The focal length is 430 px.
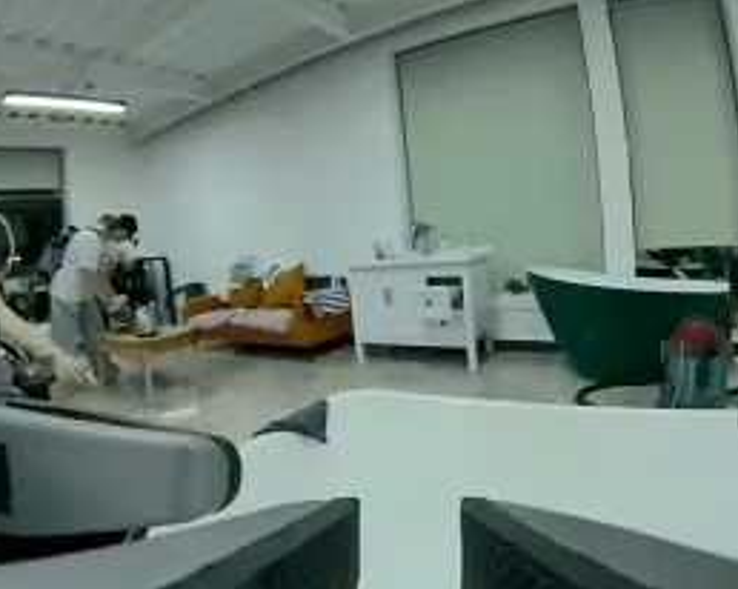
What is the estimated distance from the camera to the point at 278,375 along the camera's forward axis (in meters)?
3.377

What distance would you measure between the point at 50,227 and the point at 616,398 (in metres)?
6.451

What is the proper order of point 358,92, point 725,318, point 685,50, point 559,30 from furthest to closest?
point 358,92
point 559,30
point 685,50
point 725,318

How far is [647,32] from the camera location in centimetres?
249.1

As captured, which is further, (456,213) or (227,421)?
(456,213)

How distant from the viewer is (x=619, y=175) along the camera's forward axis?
2.706 m

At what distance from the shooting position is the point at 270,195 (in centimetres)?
445.9

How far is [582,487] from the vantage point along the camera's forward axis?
740mm

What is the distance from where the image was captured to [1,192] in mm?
4519

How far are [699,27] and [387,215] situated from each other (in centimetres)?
289.4

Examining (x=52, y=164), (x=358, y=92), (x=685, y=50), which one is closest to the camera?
(x=685, y=50)

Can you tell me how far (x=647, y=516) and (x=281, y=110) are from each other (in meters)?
4.456

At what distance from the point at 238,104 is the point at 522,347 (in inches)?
152.64

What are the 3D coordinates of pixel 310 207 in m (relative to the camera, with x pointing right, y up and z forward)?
(-0.582, 0.858, 4.205)

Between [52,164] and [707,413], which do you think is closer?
[707,413]

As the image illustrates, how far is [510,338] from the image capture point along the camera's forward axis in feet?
10.743

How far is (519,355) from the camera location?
3.154 metres

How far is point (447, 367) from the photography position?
313.1 cm

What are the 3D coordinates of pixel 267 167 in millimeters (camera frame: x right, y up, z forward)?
(-1077, 1336, 4421)

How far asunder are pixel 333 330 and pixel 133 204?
3.900 meters

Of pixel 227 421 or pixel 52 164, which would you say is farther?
pixel 52 164

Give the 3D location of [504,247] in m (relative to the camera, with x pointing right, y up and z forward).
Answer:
(1.088, 0.380, 3.353)

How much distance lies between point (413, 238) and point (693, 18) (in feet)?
8.996
